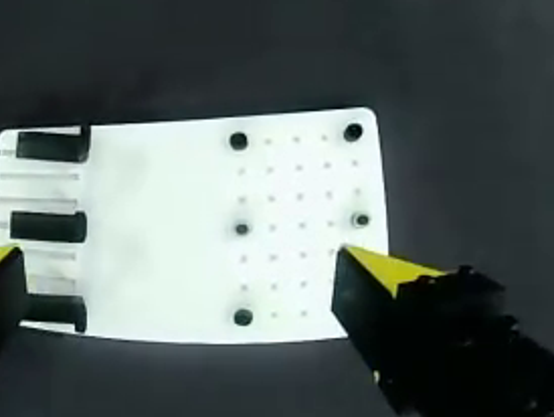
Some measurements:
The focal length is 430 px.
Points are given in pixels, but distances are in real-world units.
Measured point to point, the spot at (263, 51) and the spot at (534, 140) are 0.237 m apart.
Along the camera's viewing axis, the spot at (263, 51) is 0.308 m out.
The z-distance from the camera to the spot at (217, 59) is 0.307 m.
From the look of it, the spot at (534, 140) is 0.305 m from the camera.
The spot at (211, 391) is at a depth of 0.284 m.
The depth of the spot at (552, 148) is 0.305 m.
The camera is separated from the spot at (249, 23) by 0.310 m.
